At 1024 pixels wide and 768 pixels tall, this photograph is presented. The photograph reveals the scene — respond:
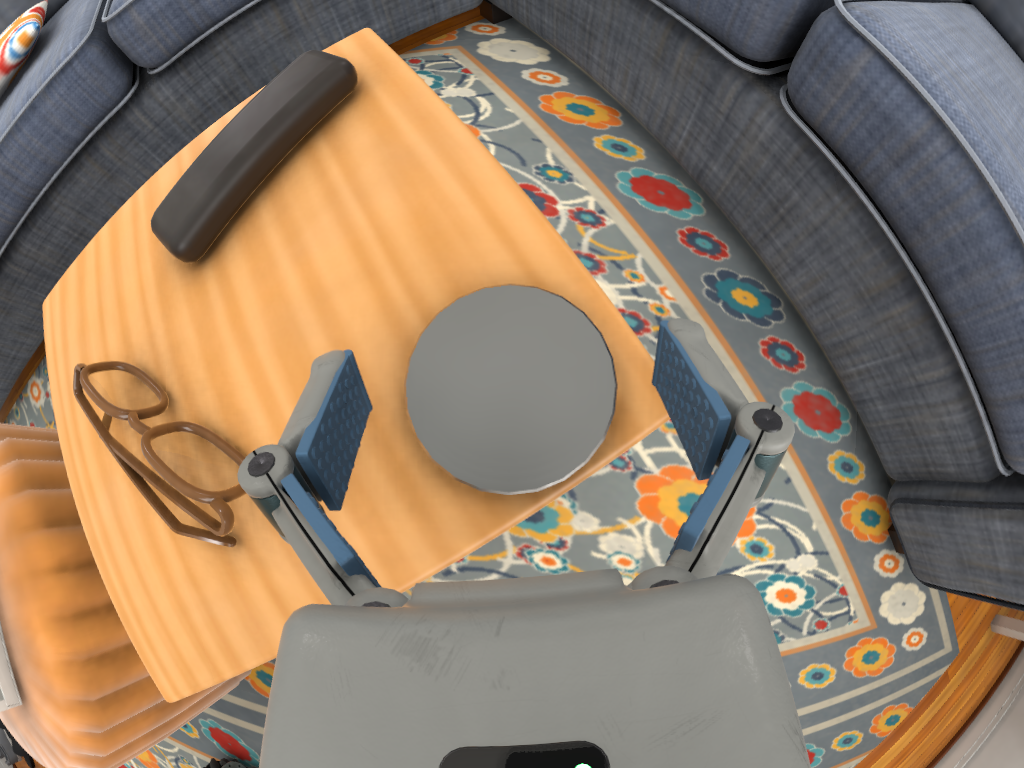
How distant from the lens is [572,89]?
2.357ft

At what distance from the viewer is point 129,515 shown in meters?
0.165

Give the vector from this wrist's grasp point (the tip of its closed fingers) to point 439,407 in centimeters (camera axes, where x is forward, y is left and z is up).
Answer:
(1.6, 2.4, -1.4)

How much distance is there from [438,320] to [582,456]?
0.231 feet

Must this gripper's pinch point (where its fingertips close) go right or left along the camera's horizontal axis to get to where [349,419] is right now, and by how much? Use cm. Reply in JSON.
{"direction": "left", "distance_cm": 4.7}

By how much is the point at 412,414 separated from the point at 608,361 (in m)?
0.071

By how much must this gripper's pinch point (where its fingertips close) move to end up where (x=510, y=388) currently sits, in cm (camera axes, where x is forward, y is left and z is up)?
(1.6, -0.1, -0.7)

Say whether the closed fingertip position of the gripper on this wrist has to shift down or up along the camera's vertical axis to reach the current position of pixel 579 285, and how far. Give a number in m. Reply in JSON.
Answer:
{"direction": "up", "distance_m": 0.034}

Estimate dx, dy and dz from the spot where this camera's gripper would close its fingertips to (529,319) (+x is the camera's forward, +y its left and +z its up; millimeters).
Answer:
(20, -7, 17)

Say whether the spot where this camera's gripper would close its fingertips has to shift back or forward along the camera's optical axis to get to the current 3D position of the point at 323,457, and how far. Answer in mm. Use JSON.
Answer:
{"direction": "back", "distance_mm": 32}

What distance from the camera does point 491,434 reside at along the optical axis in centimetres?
15.0

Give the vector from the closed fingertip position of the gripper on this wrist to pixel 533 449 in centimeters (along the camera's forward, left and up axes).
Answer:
(1.2, -0.9, -2.8)

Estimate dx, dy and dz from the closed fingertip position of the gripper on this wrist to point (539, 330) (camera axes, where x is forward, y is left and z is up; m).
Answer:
(0.019, -0.011, 0.013)

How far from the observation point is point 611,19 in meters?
0.484

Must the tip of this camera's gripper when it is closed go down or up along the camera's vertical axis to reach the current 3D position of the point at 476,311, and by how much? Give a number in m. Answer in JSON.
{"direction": "up", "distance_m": 0.020}

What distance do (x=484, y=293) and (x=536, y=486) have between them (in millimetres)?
71

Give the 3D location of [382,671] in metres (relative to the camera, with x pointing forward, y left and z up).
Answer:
(0.046, 0.016, -0.036)

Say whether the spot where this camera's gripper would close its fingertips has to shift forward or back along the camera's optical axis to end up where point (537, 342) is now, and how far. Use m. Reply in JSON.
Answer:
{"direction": "forward", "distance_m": 0.018}

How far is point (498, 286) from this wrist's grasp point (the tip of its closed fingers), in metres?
0.037

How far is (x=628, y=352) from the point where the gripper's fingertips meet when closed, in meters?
0.058
